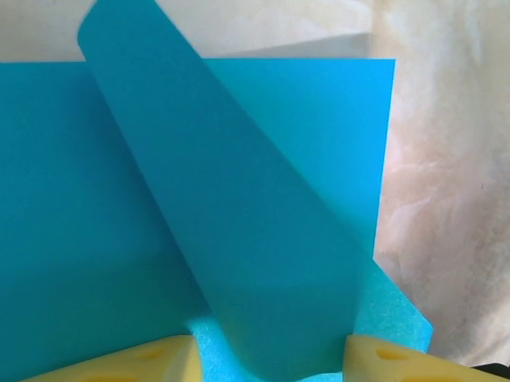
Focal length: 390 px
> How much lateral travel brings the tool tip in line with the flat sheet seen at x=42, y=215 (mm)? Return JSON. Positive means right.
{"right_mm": -38}
